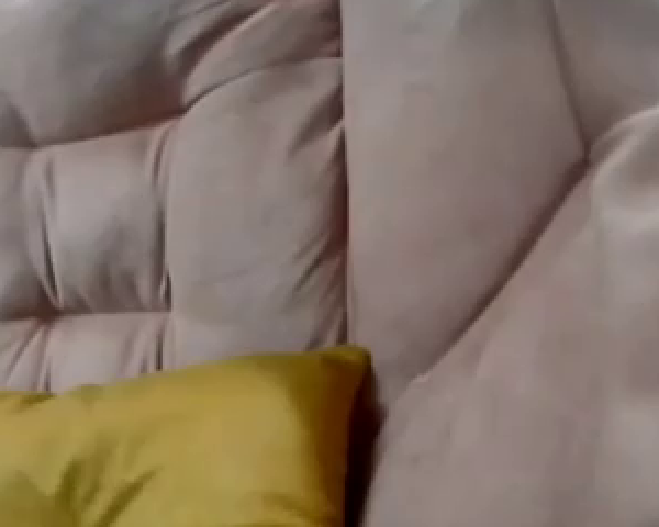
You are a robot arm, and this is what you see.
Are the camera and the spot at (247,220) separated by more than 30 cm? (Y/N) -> N
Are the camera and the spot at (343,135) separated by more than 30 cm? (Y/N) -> N
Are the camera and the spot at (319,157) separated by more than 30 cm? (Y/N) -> N
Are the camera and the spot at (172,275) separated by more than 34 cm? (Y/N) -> N
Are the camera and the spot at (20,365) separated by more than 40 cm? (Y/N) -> N
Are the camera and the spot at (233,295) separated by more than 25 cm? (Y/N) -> N
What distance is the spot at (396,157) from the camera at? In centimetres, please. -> around 16.7 cm
